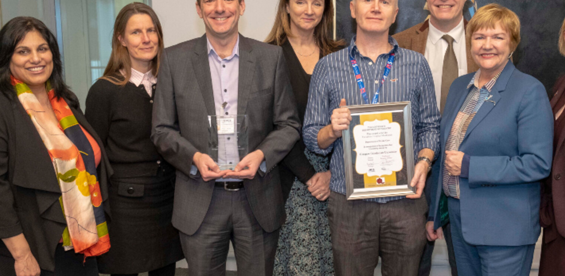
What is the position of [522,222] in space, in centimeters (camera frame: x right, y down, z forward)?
(105, 37, 201)

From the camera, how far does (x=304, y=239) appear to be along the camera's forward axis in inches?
104

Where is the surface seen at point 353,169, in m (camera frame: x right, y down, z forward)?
(0.31, 0.14, 2.02)

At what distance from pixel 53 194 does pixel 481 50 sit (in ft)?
6.56

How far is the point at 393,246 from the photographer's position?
2.11 m

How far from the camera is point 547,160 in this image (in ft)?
6.33

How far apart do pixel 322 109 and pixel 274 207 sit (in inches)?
21.5

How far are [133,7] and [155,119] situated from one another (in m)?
0.78

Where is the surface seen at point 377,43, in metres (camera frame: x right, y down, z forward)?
(0.44, -0.44, 2.14)

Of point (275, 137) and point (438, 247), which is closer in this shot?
point (275, 137)

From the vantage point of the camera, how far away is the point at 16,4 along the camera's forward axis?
502 centimetres

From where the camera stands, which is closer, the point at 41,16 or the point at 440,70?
the point at 440,70

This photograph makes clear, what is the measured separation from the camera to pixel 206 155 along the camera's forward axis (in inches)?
82.3

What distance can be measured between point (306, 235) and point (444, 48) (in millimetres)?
1338

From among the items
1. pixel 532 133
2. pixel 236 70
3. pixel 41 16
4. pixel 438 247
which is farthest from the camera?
pixel 41 16

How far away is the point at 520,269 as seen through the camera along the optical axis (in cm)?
206

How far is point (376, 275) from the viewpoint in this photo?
4.10m

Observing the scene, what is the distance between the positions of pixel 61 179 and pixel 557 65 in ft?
11.5

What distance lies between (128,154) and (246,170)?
780 millimetres

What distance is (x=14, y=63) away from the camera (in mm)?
2096

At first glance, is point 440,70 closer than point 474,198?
No

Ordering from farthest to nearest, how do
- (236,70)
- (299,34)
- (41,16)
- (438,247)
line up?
(41,16) → (438,247) → (299,34) → (236,70)

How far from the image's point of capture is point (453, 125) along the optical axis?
2176 mm
